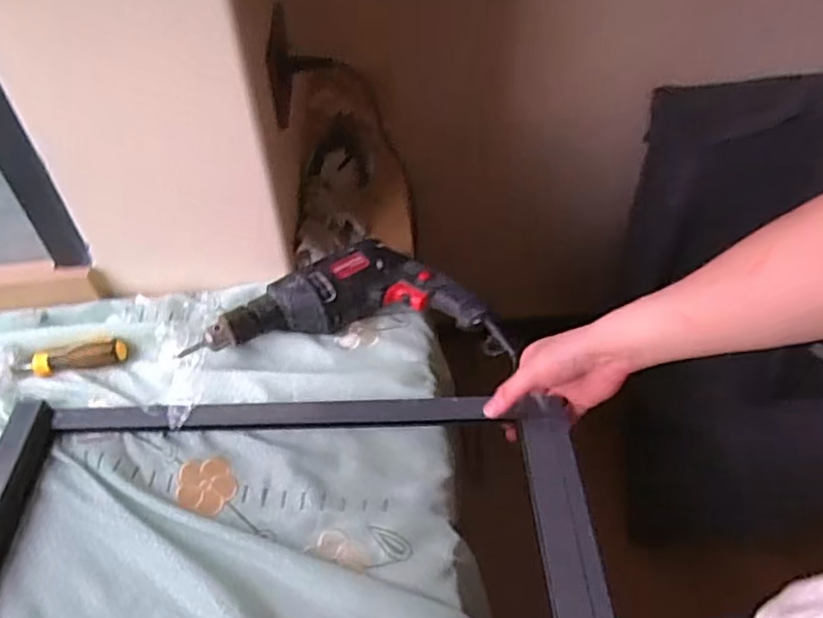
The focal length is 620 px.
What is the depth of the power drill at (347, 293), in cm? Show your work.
Edge pixels: (179, 352), (518, 357)
Physical span: about 39.9 cm
Apparent span = sqrt((518 - 179)^2 + (357 - 352)^2) = 339 px
Distance from the camera = focal length * physical span / apparent span = 620 * 39.9 / 339 = 73.0 cm
